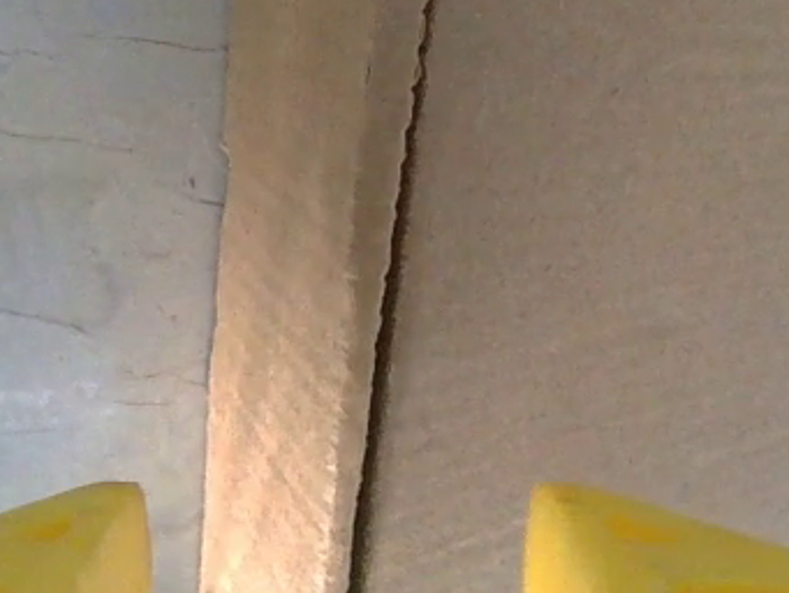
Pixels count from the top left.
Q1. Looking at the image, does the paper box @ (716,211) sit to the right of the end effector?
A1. yes

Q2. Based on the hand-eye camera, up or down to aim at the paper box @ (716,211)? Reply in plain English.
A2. Up.

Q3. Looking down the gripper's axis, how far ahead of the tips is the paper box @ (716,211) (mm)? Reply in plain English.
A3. About 43 mm.

